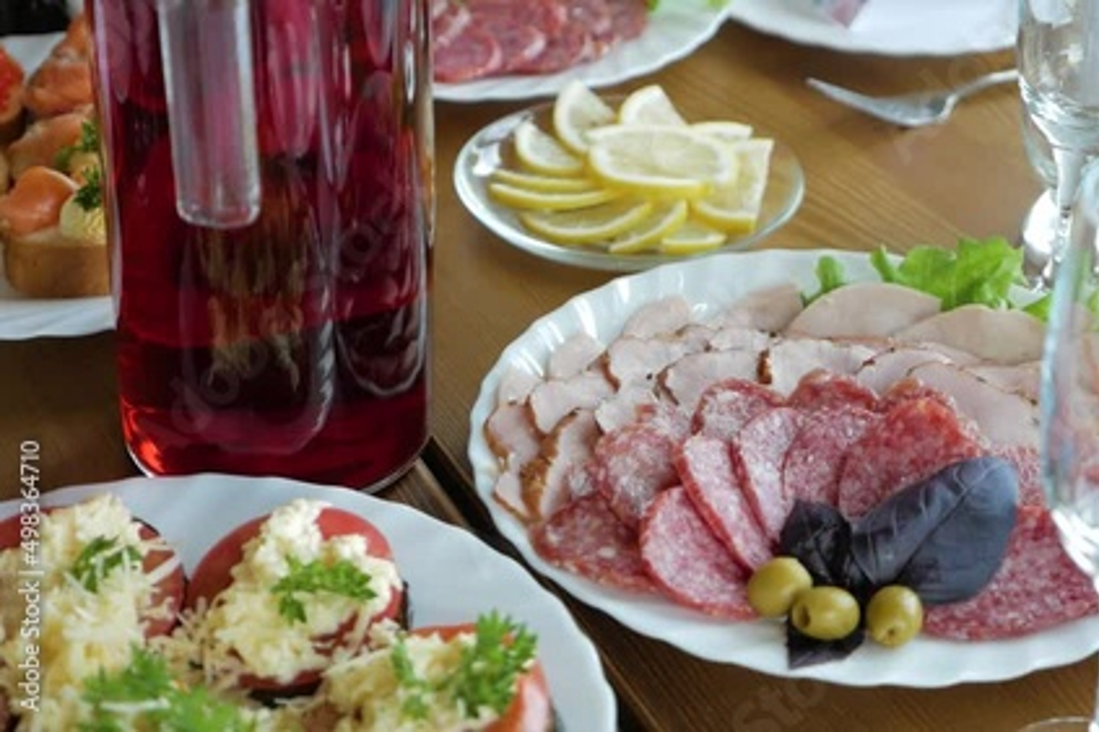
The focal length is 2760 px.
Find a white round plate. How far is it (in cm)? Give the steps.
Pixel: (679, 619)
Edges: (544, 317), (970, 681)
Apparent span = √((970 − 544)² + (681 − 317)²) = 560 px
Physical span ≈ 18.0 cm
Distance = focal length × physical span / apparent span = 2760 × 18.0 / 560 = 88.7 cm
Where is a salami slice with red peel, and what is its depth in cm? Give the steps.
Pixel: (1022, 590)
Edges: (936, 637), (1071, 559)
Apparent span = √((1071 − 936)² + (637 − 559)²) = 156 px
Physical span ≈ 5.0 cm
Distance = focal length × physical span / apparent span = 2760 × 5.0 / 156 = 88.5 cm
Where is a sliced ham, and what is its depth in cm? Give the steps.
Pixel: (863, 312)
Edges: (791, 323), (939, 302)
Apparent span = √((939 − 791)² + (323 − 302)²) = 149 px
Physical span ≈ 5.6 cm
Distance = focal length × physical span / apparent span = 2760 × 5.6 / 149 = 103.7 cm
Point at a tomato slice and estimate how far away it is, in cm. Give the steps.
Pixel: (235, 554)
Edges: (185, 600), (404, 587)
Apparent span = √((404 − 185)² + (600 − 587)²) = 219 px
Physical span ≈ 6.9 cm
Distance = focal length × physical span / apparent span = 2760 × 6.9 / 219 = 87.0 cm
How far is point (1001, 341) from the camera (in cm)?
101.6
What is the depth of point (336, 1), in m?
0.871
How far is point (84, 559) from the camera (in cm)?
84.3
